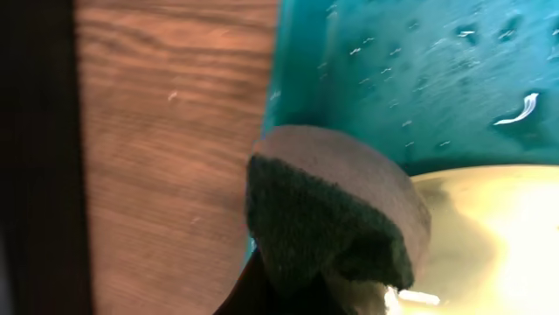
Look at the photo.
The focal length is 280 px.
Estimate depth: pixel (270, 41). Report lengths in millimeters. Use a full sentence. Measured from the camera, pixel (270, 41) is 107mm away.
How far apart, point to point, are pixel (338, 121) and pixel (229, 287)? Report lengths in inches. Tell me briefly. Straight-line distance, pixel (338, 121) to pixel (229, 287): 3.8in.
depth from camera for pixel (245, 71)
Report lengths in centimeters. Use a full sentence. From the lens, pixel (245, 71) is about 11.2cm away.
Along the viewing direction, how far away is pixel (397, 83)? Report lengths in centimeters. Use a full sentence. From where the picture was taken, pixel (397, 83) is about 9.6cm away.
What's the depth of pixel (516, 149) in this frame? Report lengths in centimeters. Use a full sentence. The depth of pixel (516, 149) is 9.0cm.
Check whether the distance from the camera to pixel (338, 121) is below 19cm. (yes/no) yes
